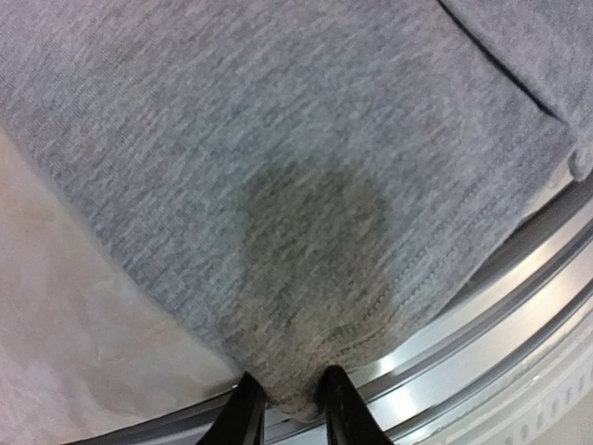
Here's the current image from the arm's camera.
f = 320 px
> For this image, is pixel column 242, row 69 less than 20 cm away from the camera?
Yes.
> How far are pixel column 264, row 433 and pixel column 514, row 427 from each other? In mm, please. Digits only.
126
